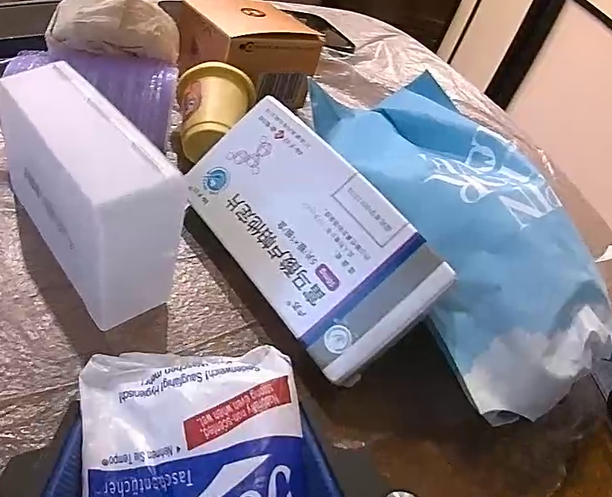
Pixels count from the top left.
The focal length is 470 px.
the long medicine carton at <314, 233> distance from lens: 6 inches
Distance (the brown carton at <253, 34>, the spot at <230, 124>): 2 inches
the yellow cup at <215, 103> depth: 7 inches
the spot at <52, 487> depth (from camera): 3 inches
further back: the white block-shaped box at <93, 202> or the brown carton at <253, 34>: The brown carton
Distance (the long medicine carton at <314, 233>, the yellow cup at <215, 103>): 3 inches
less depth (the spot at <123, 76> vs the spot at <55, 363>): The spot at <55, 363>
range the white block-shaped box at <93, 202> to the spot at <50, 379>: 2 inches
